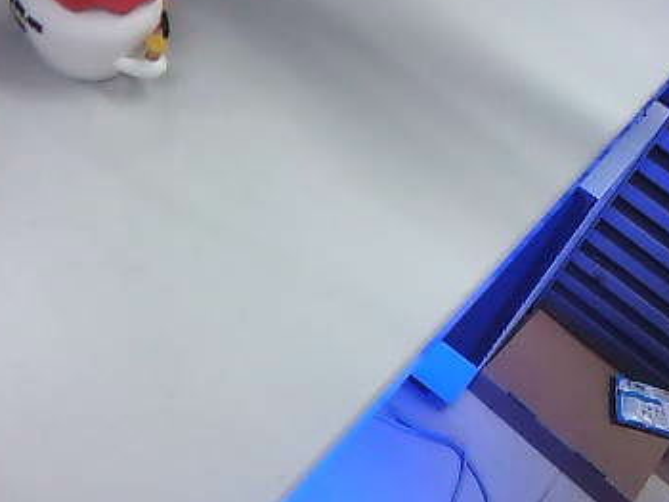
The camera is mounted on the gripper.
How much distance separates the camera from the spot at pixel [306, 420]? Roughly is fine. Answer in a sentence.
It's about 29 cm away.
How far is the spot at pixel [37, 69] from me, looking through this camera? Roughly is fine. Tell me briefly.
36 cm, roughly.
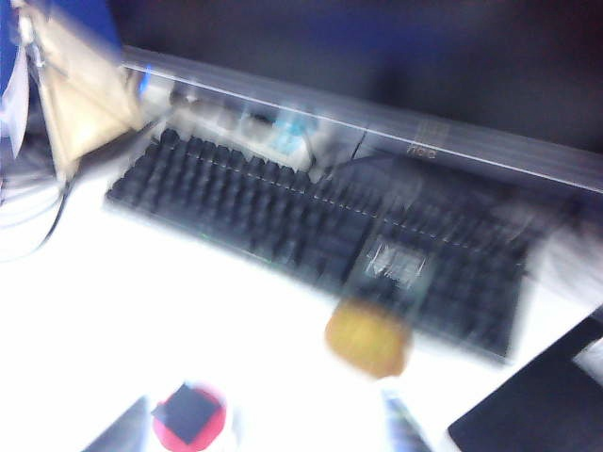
How much distance separates the camera from the spot at pixel [154, 67]? Roughly is fine. Answer in a sentence.
It's about 44 cm away.
How far is the spot at pixel [324, 65] from me, looking through this camera? Roughly is fine. Tell me briefly.
37 cm, roughly.
